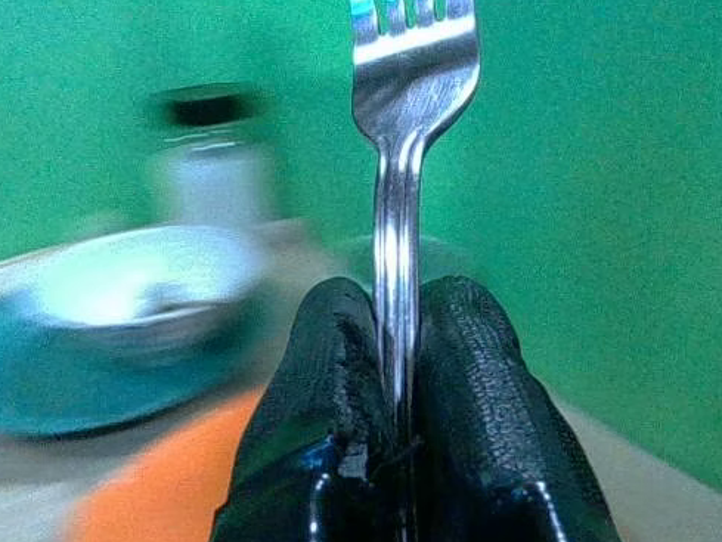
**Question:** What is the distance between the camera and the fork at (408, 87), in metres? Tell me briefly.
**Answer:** The depth of the fork at (408, 87) is 0.107 metres.

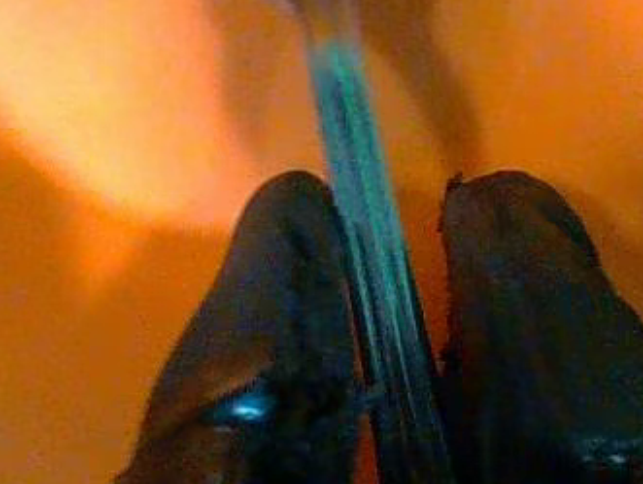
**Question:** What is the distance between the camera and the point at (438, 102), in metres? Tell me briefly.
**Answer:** The depth of the point at (438, 102) is 0.113 metres.

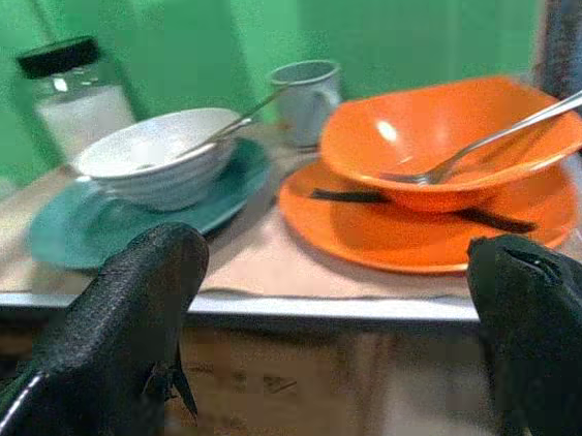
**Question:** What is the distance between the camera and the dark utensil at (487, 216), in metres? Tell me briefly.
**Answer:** The depth of the dark utensil at (487, 216) is 0.291 metres.

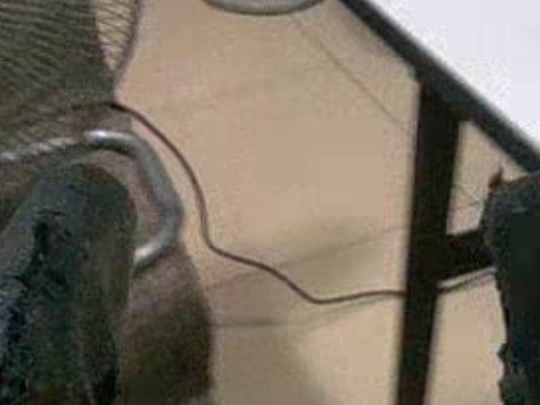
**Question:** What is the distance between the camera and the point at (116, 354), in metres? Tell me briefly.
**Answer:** The depth of the point at (116, 354) is 0.091 metres.

